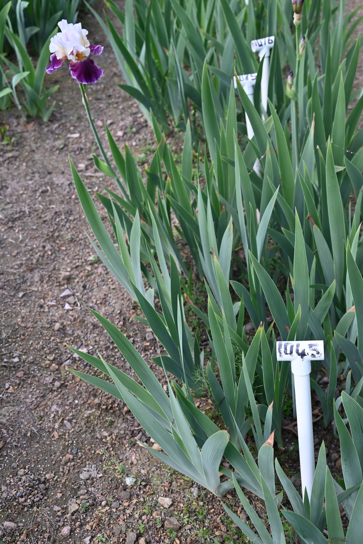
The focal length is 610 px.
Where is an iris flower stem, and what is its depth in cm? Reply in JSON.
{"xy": [99, 141], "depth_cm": 132.7}
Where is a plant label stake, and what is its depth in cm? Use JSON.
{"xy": [303, 400], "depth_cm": 93.6}
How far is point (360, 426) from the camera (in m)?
0.919
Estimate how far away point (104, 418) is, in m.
1.249
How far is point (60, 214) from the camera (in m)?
1.700
